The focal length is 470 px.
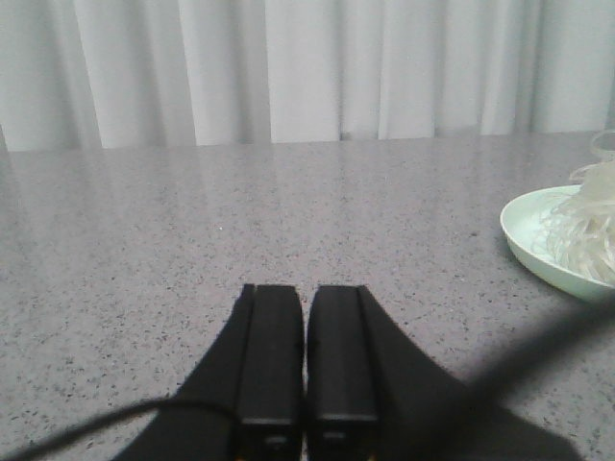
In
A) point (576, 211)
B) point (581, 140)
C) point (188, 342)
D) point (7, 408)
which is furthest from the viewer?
point (581, 140)

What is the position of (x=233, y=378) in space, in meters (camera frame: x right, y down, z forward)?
(-0.012, 0.028, 0.078)

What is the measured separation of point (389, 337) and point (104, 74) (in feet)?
2.375

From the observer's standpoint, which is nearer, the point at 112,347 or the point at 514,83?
the point at 112,347

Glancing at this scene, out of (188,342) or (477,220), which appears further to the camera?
(477,220)

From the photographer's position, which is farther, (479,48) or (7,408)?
(479,48)

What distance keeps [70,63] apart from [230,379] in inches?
30.10

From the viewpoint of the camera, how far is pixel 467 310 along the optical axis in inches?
10.95

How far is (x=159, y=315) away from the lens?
29.3cm

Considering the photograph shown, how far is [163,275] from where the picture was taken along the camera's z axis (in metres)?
0.342

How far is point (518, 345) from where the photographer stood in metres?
0.247

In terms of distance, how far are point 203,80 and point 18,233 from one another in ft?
1.144

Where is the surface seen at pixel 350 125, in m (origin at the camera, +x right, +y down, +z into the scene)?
(0.064, -0.127, 0.715)

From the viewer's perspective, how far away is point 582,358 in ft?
0.768

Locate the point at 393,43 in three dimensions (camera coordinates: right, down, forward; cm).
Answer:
(11.6, -22.5, 64.3)

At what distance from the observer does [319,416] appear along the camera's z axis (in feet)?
0.248

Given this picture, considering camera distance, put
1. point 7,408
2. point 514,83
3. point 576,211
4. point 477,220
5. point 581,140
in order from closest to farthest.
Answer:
point 7,408 < point 576,211 < point 477,220 < point 581,140 < point 514,83

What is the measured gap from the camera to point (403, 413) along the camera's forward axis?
0.218 ft

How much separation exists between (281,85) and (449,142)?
251 millimetres

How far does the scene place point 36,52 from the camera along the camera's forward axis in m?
0.700

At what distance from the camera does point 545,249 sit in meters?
0.330

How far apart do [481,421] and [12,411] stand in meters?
0.238

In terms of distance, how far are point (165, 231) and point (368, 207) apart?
186 millimetres
